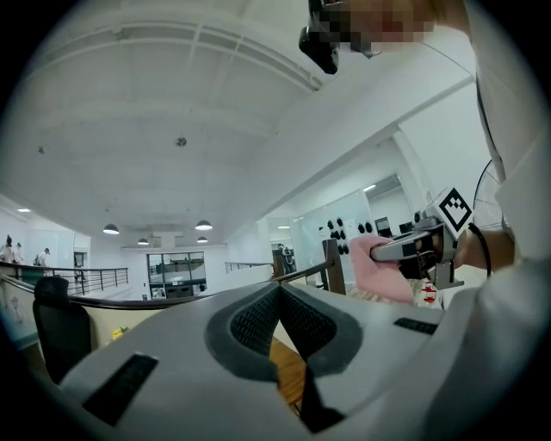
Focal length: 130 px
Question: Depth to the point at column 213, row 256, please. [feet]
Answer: About 19.7 ft.

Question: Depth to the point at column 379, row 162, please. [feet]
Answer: About 8.7 ft.

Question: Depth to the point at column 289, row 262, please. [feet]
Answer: About 14.4 ft.

